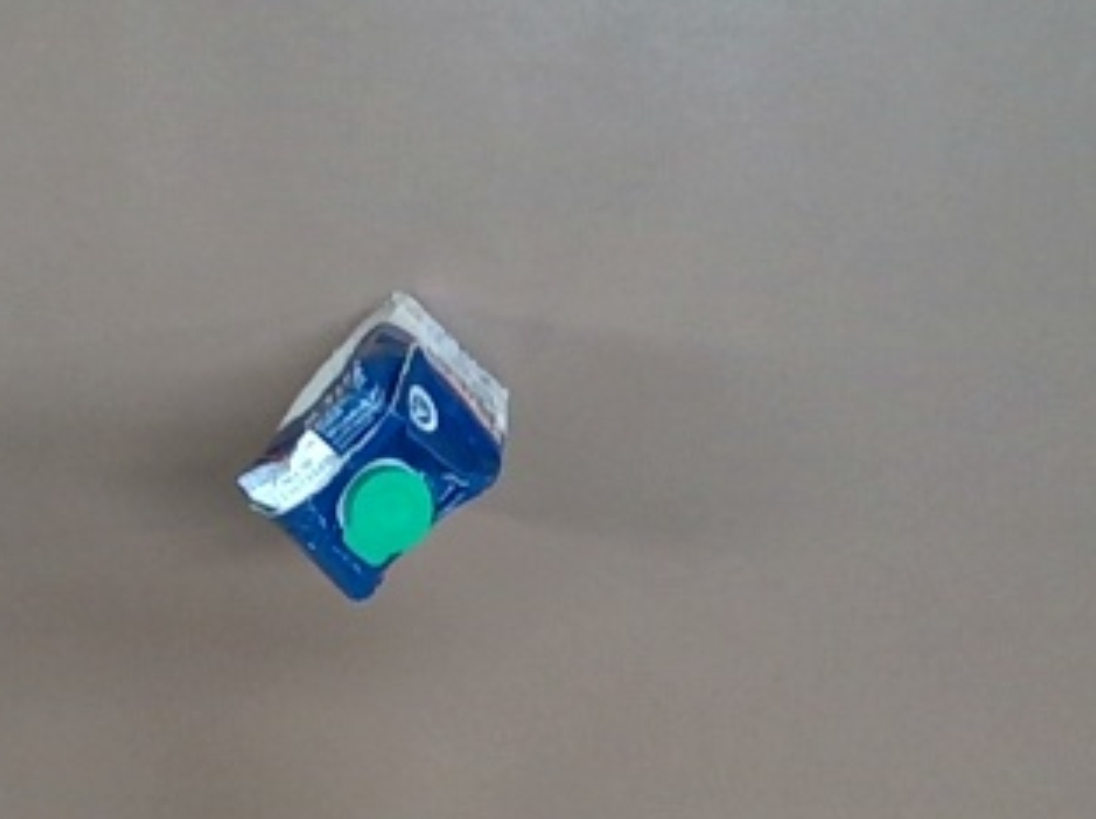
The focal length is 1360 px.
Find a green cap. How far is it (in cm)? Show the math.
Position in the image: (386, 509)
Edge pixels: (344, 531), (428, 489)
Size in pixels = √((428 - 344)² + (531 - 489)²) = 94 px
Physical size ≈ 3.4 cm
Distance = focal length · physical size / size in pixels = 1360 · 3.4 / 94 = 49.2 cm
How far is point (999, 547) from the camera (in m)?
0.68
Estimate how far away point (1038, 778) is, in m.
0.72
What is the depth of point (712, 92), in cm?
62.9
